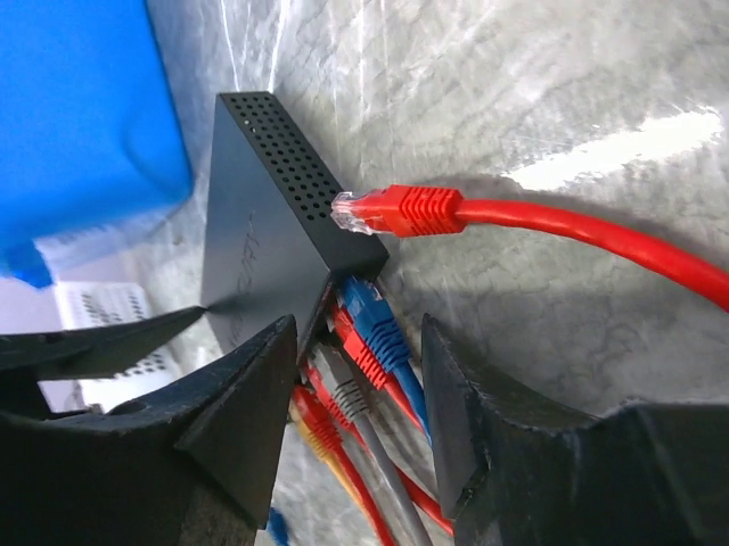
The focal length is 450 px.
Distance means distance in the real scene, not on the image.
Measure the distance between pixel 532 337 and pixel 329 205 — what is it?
85mm

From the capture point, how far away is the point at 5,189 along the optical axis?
0.243 metres

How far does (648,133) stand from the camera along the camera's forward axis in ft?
0.279

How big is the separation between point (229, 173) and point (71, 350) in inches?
5.30

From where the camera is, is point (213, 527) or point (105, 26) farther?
point (105, 26)

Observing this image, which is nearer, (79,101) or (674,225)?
(674,225)

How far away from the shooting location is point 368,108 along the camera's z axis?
0.150 m

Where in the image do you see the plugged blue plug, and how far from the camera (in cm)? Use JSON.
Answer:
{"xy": [376, 324], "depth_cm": 14.8}

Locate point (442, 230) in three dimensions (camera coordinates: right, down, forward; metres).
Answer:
(0.018, -0.011, 0.119)

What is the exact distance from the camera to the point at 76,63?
0.277 meters

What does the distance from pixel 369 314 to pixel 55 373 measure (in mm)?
195

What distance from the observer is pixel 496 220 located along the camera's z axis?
106 mm

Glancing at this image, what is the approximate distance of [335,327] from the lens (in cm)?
16.9

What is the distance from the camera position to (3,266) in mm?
253

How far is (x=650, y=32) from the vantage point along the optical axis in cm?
8.1

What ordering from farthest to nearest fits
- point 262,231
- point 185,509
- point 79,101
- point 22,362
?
point 79,101, point 22,362, point 262,231, point 185,509

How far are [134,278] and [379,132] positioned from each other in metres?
0.702

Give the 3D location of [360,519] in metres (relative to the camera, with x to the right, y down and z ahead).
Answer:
(-0.007, 0.132, 0.236)

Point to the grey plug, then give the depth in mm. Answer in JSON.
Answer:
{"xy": [347, 393], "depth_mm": 181}

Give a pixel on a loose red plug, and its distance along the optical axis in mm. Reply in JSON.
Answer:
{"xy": [393, 213], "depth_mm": 122}
